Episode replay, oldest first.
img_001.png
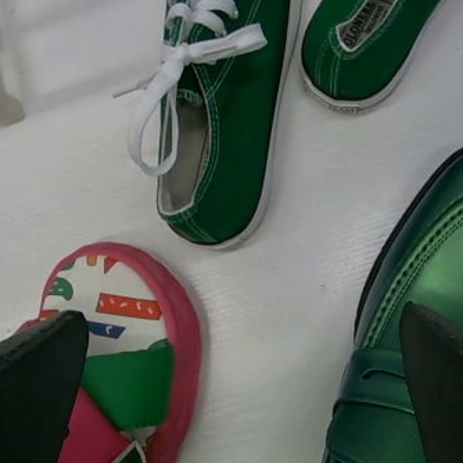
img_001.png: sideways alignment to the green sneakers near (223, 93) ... Left 15 millimeters.
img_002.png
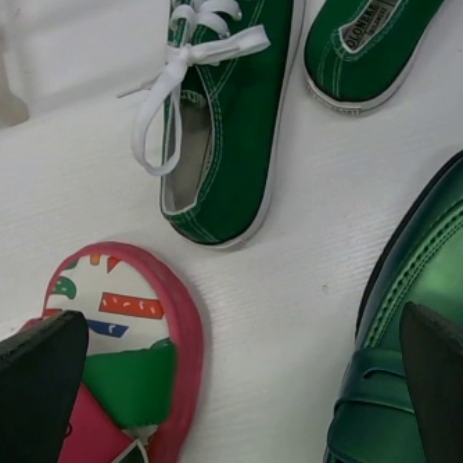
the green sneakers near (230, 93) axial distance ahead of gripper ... 198 millimeters.
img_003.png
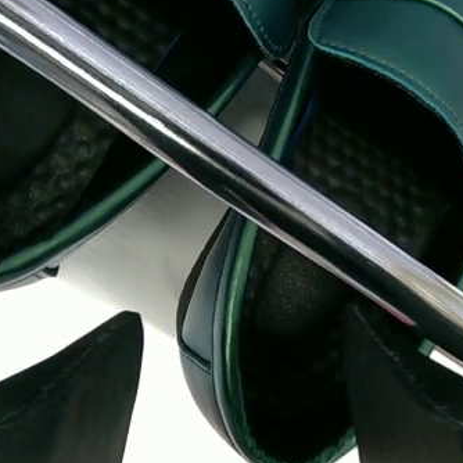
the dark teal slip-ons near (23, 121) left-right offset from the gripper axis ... Left 70 millimeters.
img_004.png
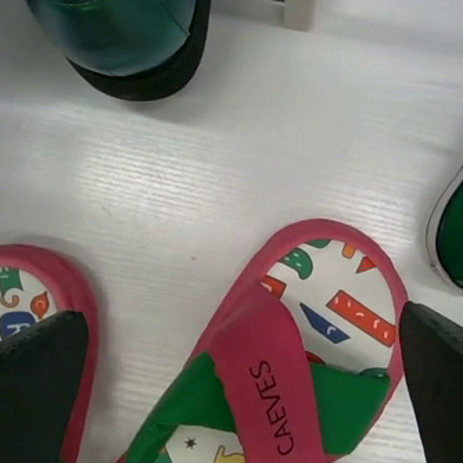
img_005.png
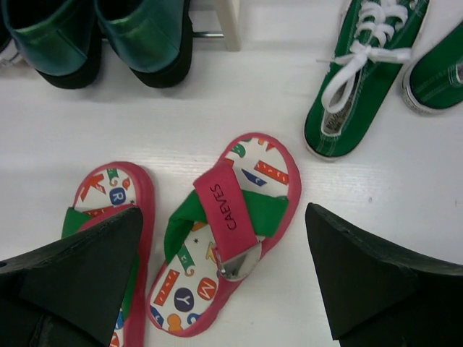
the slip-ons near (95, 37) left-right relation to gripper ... Left.
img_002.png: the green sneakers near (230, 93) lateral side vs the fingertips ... Left.
